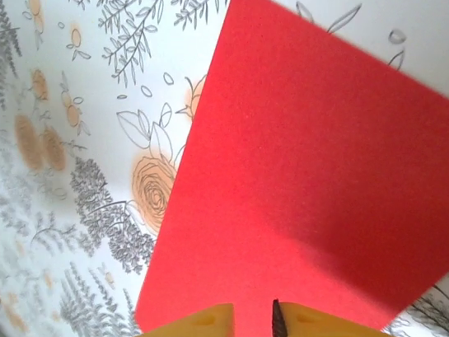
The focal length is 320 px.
Q: The white floral-printed table cover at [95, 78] - up or down from the gripper axis in the wrist image?
A) up B) down
A: A) up
Q: Relative to the gripper, how far over to the left or right is the red paper sheet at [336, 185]?
A) right by 2.4 cm B) left by 2.4 cm
A: A) right by 2.4 cm
Q: If the gripper moves 6 cm in the direction it points, is it still short of the white floral-printed table cover, or not?
A) Yes B) No
A: A) Yes
Q: Quick one: lateral offset from the jaws to the white floral-printed table cover?
A) left by 7.7 cm B) right by 7.7 cm
A: A) left by 7.7 cm
Q: How far should I advance the hand so its fingertips are level with the red paper sheet?
A) 5.5 cm B) 1.7 cm C) 3.1 cm
A: B) 1.7 cm
Q: How far should the fingers shift up or down, in the wrist frame, to be in line with the red paper sheet?
A) down by 3.4 cm B) up by 3.4 cm
A: B) up by 3.4 cm
